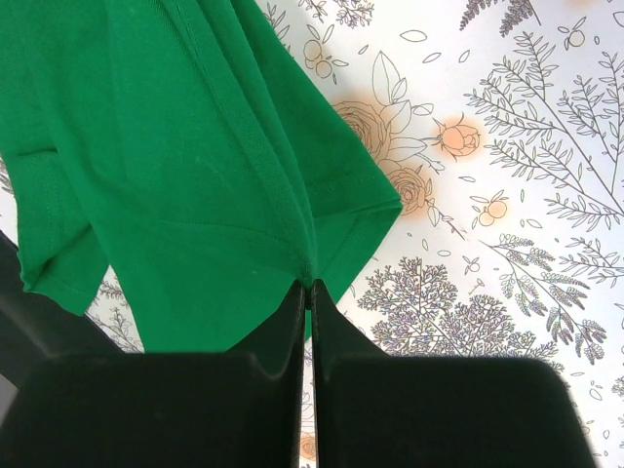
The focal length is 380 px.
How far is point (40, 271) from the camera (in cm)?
25.4
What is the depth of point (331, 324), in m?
0.10
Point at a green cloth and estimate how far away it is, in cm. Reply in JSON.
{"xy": [176, 155], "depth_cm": 18.9}
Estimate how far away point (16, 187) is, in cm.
22.8
